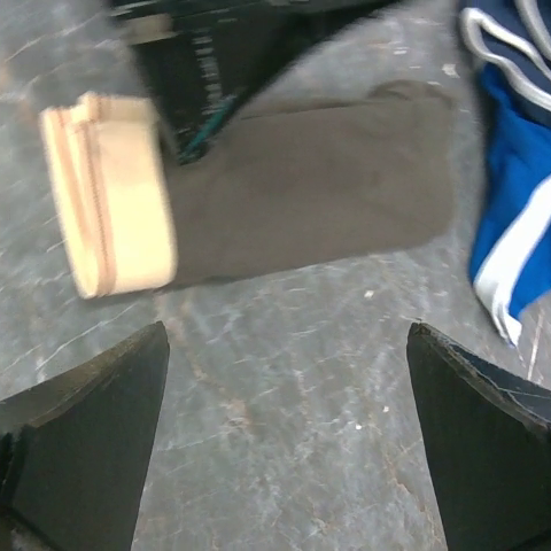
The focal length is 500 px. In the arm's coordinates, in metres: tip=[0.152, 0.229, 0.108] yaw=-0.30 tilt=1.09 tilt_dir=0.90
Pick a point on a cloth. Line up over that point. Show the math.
Cloth: pixel (320, 186)
Spot straight below the gripper: (167, 328)
Gap right in the image ≈ 0.085 m
Gap up in the image ≈ 0.079 m
Image right, in the arm's axes = (cos(yaw), sin(yaw)) = (cos(-0.30), sin(-0.30)) = (0.955, -0.296)
Image up, in the arm's axes = (-sin(yaw), cos(yaw)) = (0.296, 0.955)
Move = gap right * image right + gap up * image up = 0.085 * (0.955, -0.296) + 0.079 * (0.296, 0.955) = (0.105, 0.050) m
Target = tip + move = (0.152, 0.229) + (0.105, 0.050) = (0.257, 0.279) m
Distance to move = sqrt(0.105^2 + 0.050^2) = 0.116 m
Already lined up (within 0.02 m)? 0.116 >= 0.02, so no
